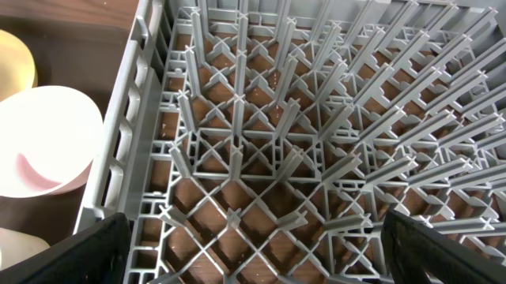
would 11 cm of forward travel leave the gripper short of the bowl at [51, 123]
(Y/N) Y
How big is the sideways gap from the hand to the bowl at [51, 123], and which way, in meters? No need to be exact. Probably 0.23 m left.
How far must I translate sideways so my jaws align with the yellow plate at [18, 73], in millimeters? 300 mm left, more or less.
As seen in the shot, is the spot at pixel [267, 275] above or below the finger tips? The spot at pixel [267, 275] appears below the finger tips in the shot.
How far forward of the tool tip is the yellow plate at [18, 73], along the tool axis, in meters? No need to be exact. Looks like 0.26 m.
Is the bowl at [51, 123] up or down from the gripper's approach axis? Shift down.
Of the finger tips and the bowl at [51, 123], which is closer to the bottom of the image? The finger tips are nearer the bottom of the image than the bowl at [51, 123].
